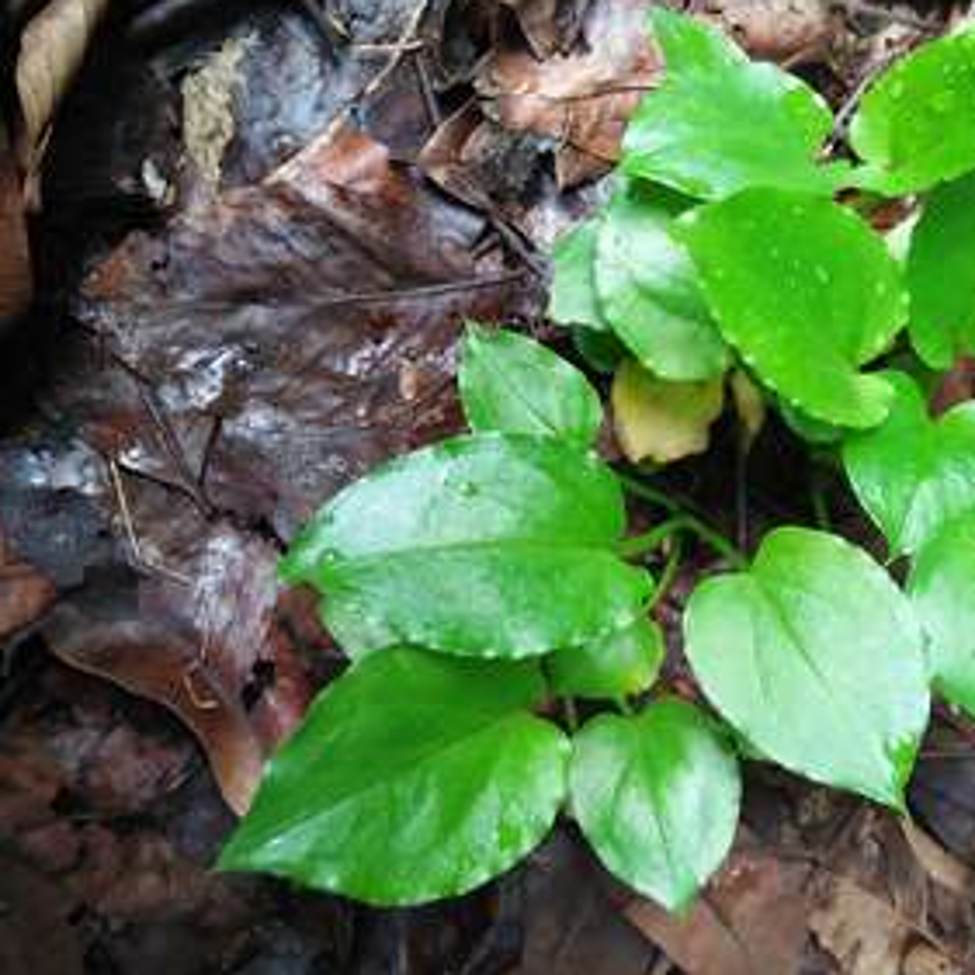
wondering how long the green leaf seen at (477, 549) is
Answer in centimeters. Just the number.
6.3
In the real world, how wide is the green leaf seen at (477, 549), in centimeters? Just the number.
4.2
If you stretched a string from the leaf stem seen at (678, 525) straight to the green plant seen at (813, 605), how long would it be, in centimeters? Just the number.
4.4
